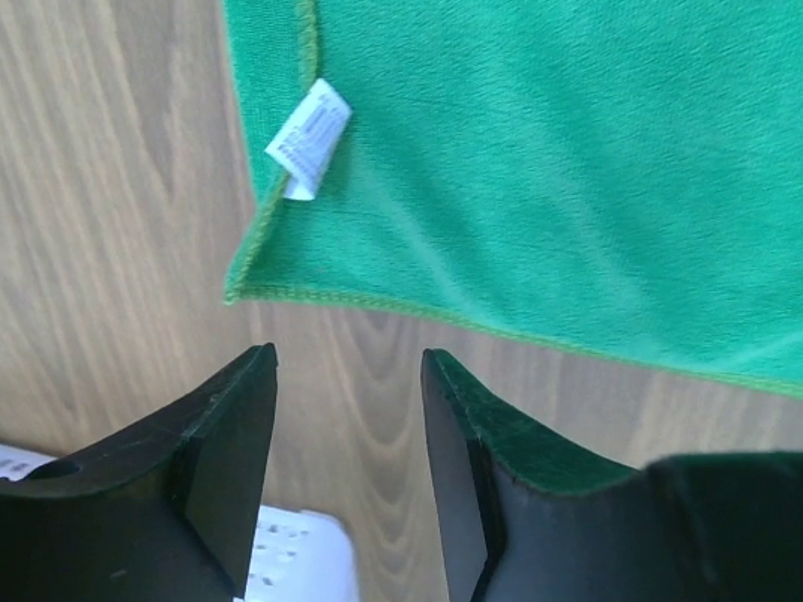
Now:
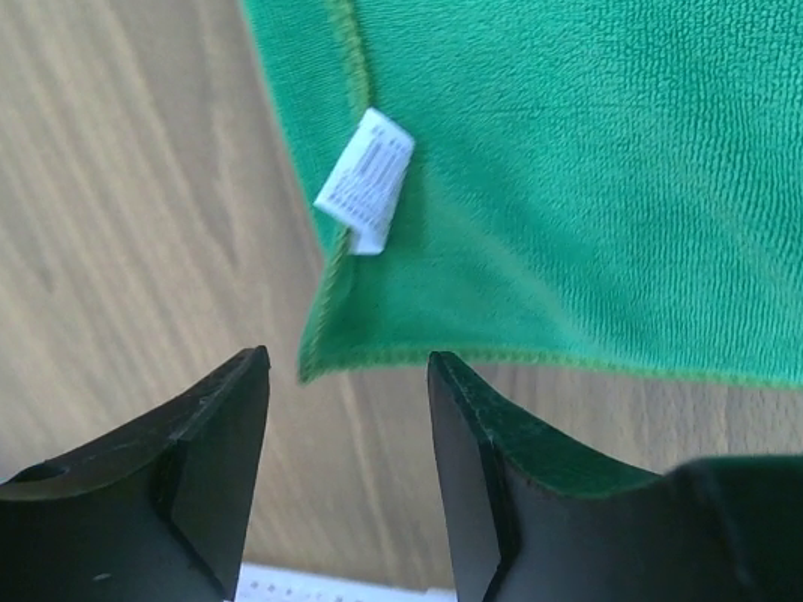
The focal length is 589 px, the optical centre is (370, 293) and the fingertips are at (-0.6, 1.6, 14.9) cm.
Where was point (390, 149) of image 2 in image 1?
[332, 115]
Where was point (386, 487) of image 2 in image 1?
[278, 413]
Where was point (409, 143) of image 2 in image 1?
[346, 112]
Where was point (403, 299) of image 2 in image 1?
[317, 246]
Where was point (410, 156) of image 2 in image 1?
[345, 124]
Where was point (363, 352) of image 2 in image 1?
[276, 286]
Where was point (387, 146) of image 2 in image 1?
[330, 112]
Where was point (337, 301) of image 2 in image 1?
[265, 238]
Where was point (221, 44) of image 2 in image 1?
out of view
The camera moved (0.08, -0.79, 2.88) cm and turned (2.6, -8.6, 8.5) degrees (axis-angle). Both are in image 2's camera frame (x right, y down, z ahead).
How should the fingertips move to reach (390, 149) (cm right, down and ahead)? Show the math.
In image 1: (332, 115)
Lens distortion: small
Without the rotation = (332, 115) rotated by (-2.6, 8.6, -8.5) degrees = (397, 145)
Shift in x = 397 − 390 = 7 px, too small to triangulate
Depth by eye ≈ 13.7 cm
Right of the camera = (x − centre x) × depth / focal length = (390 − 370) × 13.7 / 589 = 0.5 cm
Down from the camera = (y − centre y) × depth / focal length = (149 − 293) × 13.7 / 589 = -3.3 cm
Offset = (right, down, depth) − fingertips = (0.5, -3.3, 13.7) − (-0.6, 1.6, 14.9) = (1.1, -4.9, -1.2) cm
Between the fingers? no
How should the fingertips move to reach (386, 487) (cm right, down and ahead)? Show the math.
In image 1: (278, 413)
Lens distortion: small
Without the rotation = (278, 413) rotated by (-2.6, 8.6, -8.5) degrees = (387, 446)
Shift in y = 446 − 487 = -41 px
Pixels from centre = 446 − 293 = 153 px
Depth = (focal length × move down − pixels from centre × move ahead) / shift = (589 × (-0.79) − 153 × 2.88) / (-41) = (-465.31 − 440.64) / (-41) = -905.95 / (-41) = 22.1 cm
Right of the camera = (x − centre x) × depth / focal length = (386 − 370) × 22.1 / 589 = 0.6 cm
Down from the camera = (y − centre y) × depth / focal length = (487 − 293) × 22.1 / 589 = 7.3 cm
Offset = (right, down, depth) − fingertips = (0.6, 7.3, 22.1) − (-0.6, 1.6, 14.9) = (1.2, 5.7, 7.2) cm
Between the fingers? no
